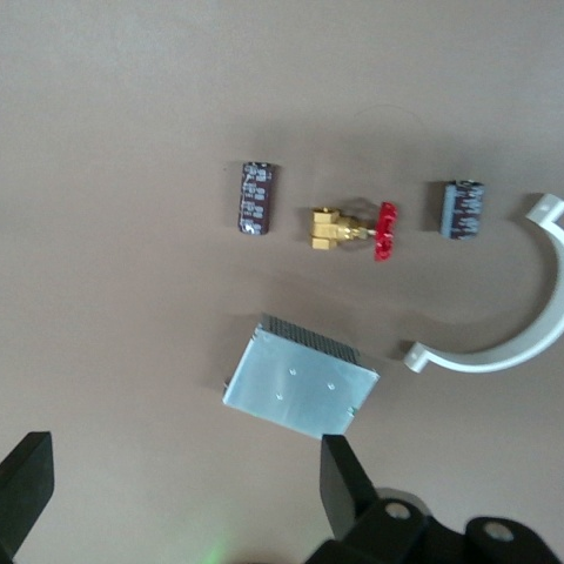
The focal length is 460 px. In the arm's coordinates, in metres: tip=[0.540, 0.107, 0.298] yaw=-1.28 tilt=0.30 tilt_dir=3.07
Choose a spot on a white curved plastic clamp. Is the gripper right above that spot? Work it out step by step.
White curved plastic clamp: pixel (562, 308)
Going straight down, the gripper lands at: (237, 240)
Gap right in the image ~ 0.302 m
Gap up in the image ~ -0.057 m
Image right, in the arm's axes = (cos(yaw), sin(yaw)) = (cos(-1.28), sin(-1.28)) = (0.287, -0.958)
Image up, in the arm's axes = (-sin(yaw), cos(yaw)) = (0.958, 0.287)
Move = gap right * image right + gap up * image up = 0.302 * (0.287, -0.958) + (-0.057) * (0.958, 0.287) = (0.032, -0.306) m
Goal = tip + move = (0.540, 0.107) + (0.032, -0.306) = (0.572, -0.199) m
Distance to move = sqrt(0.032**2 + (-0.306)**2) = 0.308 m
Lined up (within 0.02 m)? 0.308 >= 0.02, so no
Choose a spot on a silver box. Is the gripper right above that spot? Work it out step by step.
Silver box: pixel (301, 381)
Going straight down, the gripper lands at: (237, 240)
Gap right in the image ~ 0.066 m
Gap up in the image ~ -0.137 m
Image right, in the arm's axes = (cos(yaw), sin(yaw)) = (cos(-1.28), sin(-1.28)) = (0.287, -0.958)
Image up, in the arm's axes = (-sin(yaw), cos(yaw)) = (0.958, 0.287)
Move = gap right * image right + gap up * image up = 0.066 * (0.287, -0.958) + (-0.137) * (0.958, 0.287) = (-0.112, -0.103) m
Goal = tip + move = (0.540, 0.107) + (-0.112, -0.103) = (0.428, 0.004) m
Distance to move = sqrt((-0.112)**2 + (-0.103)**2) = 0.152 m
Lined up (within 0.02 m)? 0.152 >= 0.02, so no
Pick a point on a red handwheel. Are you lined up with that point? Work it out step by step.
Red handwheel: pixel (388, 214)
Going straight down, the gripper lands at: (237, 240)
Gap right in the image ~ 0.130 m
Gap up in the image ~ 0.035 m
Image right, in the arm's axes = (cos(yaw), sin(yaw)) = (cos(-1.28), sin(-1.28)) = (0.287, -0.958)
Image up, in the arm's axes = (-sin(yaw), cos(yaw)) = (0.958, 0.287)
Move = gap right * image right + gap up * image up = 0.130 * (0.287, -0.958) + 0.035 * (0.958, 0.287) = (0.071, -0.114) m
Goal = tip + move = (0.540, 0.107) + (0.071, -0.114) = (0.611, -0.007) m
Distance to move = sqrt(0.071**2 + (-0.114)**2) = 0.134 m
Lined up (within 0.02 m)? 0.134 >= 0.02, so no
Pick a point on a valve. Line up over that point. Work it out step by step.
Valve: pixel (333, 228)
Going straight down, the gripper lands at: (237, 240)
Gap right in the image ~ 0.086 m
Gap up in the image ~ 0.019 m
Image right, in the arm's axes = (cos(yaw), sin(yaw)) = (cos(-1.28), sin(-1.28)) = (0.287, -0.958)
Image up, in the arm's axes = (-sin(yaw), cos(yaw)) = (0.958, 0.287)
Move = gap right * image right + gap up * image up = 0.086 * (0.287, -0.958) + 0.019 * (0.958, 0.287) = (0.043, -0.077) m
Goal = tip + move = (0.540, 0.107) + (0.043, -0.077) = (0.583, 0.030) m
Distance to move = sqrt(0.043**2 + (-0.077)**2) = 0.088 m
Already lined up (within 0.02 m)? 0.088 >= 0.02, so no
